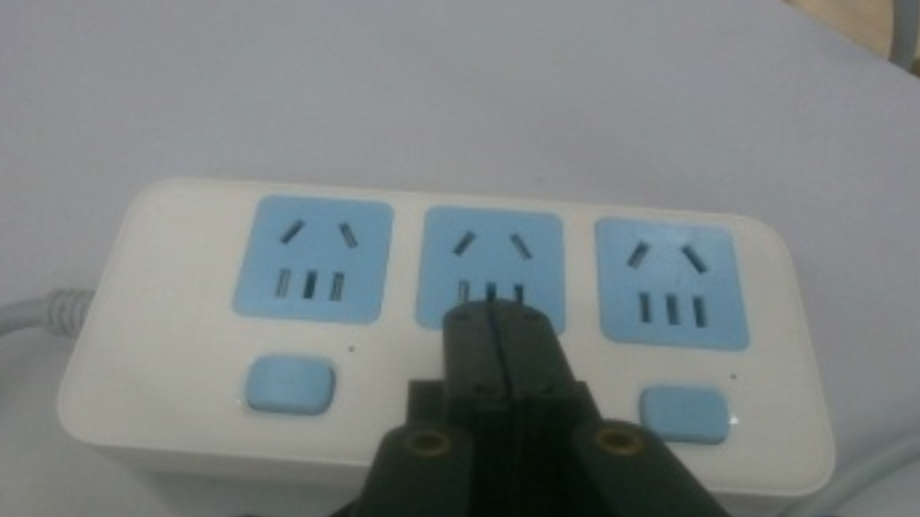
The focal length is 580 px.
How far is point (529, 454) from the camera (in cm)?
7.8
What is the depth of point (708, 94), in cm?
19.2
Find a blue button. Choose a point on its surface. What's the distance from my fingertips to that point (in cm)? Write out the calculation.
Where the fingertips would meet: at (485, 342), depth ≈ 11.2 cm
Blue button: at (289, 387), depth ≈ 12.3 cm
Ahead = object depth - fingertip depth = 12.3 - 11.2 = 1.1 cm
Right of the fingertips ≈ -4.1 cm
Down from the fingertips ≈ 1.0 cm
Distance = √(ahead² + right² + down²) = √(1.1² + (-4.1)² + 1.0²) = 4.4 cm
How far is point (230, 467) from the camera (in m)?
0.129
